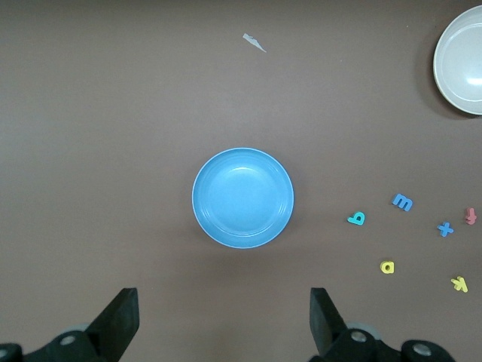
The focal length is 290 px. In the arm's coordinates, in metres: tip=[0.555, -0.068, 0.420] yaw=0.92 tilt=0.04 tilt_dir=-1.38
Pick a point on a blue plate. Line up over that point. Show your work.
Blue plate: pixel (243, 197)
Going straight down, the gripper lands at: (244, 189)
Offset right in the image: about -0.003 m
Offset up in the image: about -0.016 m
Image right, in the arm's axes = (cos(yaw), sin(yaw)) = (cos(0.92), sin(0.92)) = (0.606, 0.796)
Image up, in the arm's axes = (-sin(yaw), cos(yaw)) = (-0.796, 0.606)
Move = offset right * image right + offset up * image up = -0.003 * (0.606, 0.796) + (-0.016) * (-0.796, 0.606) = (0.011, -0.012) m
Goal = tip + move = (0.555, -0.068) + (0.011, -0.012) = (0.566, -0.080) m
Distance to move = sqrt(0.011^2 + (-0.012)^2) = 0.016 m
Already lined up (within 0.02 m)? 0.016 < 0.02, so yes
